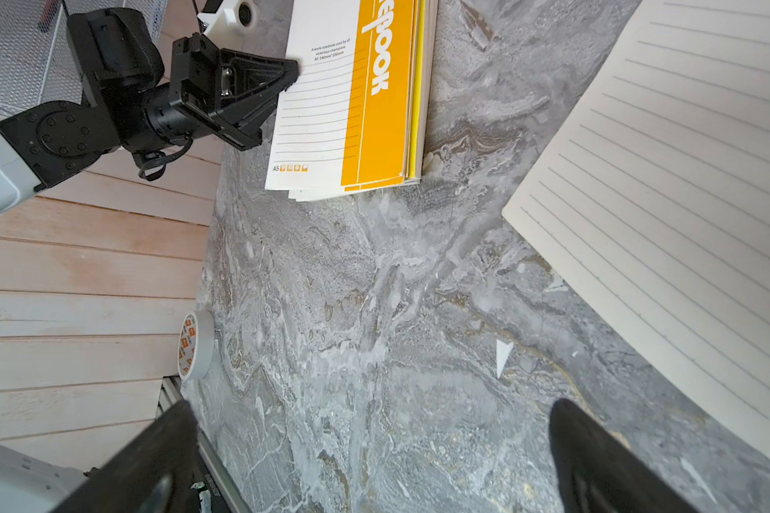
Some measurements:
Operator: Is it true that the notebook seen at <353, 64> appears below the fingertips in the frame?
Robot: No
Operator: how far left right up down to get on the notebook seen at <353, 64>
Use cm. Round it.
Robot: left 2, up 6
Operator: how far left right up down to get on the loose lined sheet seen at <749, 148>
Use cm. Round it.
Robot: right 15, up 5
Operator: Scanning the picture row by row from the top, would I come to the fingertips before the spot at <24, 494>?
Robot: Yes
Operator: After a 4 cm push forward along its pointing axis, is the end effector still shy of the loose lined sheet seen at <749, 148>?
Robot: Yes
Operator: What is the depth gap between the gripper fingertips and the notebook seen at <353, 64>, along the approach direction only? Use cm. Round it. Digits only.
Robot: 27
